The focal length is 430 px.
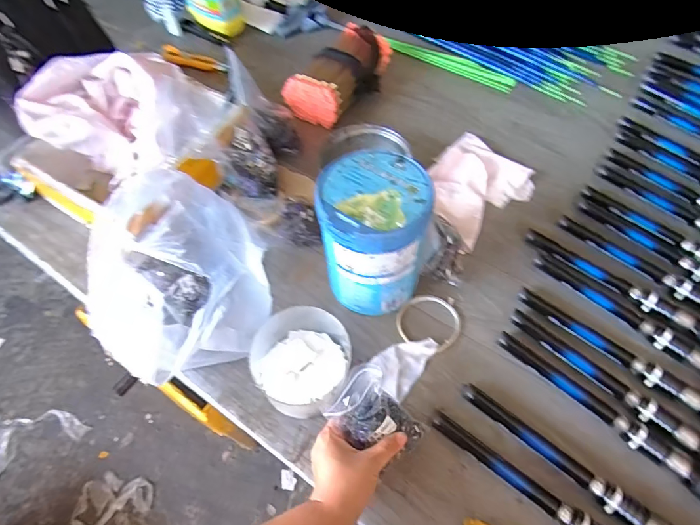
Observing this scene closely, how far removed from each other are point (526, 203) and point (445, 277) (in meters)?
0.204

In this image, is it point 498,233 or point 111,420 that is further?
point 111,420

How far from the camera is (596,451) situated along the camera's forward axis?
48.7cm

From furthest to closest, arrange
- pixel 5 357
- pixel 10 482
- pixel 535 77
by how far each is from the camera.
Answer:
pixel 5 357 → pixel 10 482 → pixel 535 77

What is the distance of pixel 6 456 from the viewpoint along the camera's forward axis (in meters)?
1.225

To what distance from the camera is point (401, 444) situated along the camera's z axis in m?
0.450

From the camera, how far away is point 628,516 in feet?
1.408

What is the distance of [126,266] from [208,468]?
33.51 inches

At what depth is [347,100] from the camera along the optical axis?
776 millimetres

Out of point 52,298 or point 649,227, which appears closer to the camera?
point 649,227

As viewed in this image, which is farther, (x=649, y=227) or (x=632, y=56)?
(x=632, y=56)

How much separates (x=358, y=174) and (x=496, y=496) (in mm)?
384

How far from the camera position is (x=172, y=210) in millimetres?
460

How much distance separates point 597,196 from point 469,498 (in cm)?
48.7

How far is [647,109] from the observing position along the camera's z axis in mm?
772

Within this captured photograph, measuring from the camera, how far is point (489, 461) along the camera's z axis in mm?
468

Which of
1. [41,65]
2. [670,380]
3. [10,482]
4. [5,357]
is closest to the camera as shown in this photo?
[670,380]

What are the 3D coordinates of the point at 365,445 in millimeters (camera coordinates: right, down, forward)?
(16, 190, 444)

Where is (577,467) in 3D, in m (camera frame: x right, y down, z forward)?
(0.243, 0.219, 0.458)

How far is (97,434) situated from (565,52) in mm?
1559

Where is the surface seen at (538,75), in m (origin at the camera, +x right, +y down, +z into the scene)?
(0.376, -0.371, 0.851)

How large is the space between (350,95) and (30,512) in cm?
134.3

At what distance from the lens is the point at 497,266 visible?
1.996 feet
